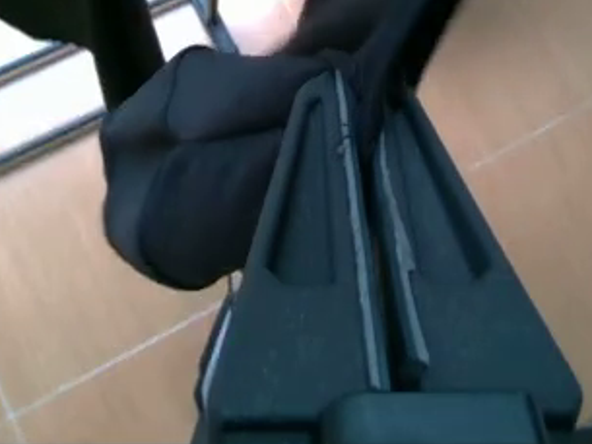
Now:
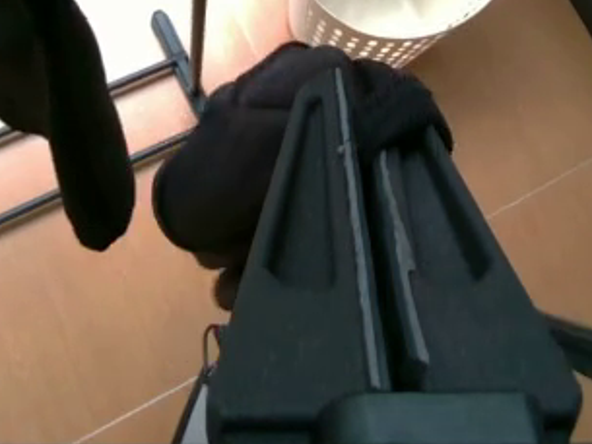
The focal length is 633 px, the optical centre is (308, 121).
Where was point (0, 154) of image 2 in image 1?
[21, 83]
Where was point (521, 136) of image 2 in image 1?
[548, 63]
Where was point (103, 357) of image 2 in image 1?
[129, 285]
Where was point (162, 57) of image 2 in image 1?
out of view
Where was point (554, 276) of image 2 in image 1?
[579, 205]
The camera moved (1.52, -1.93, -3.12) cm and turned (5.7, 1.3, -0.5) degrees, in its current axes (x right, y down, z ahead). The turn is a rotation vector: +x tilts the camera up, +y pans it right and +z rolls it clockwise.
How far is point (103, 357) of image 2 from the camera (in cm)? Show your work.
Match in image 1: (129, 285)
Lens distortion: small
With the camera's turn undone = (129, 285) rotated by (-5.7, -1.3, 0.5) degrees = (106, 354)
Shift in x = 106 − 103 = 3 px, too small to triangulate
Estimated depth ≈ 125.9 cm
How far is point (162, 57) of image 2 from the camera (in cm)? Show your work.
Match in image 1: out of view, so can't triangulate
Estimated depth ≈ 143.5 cm
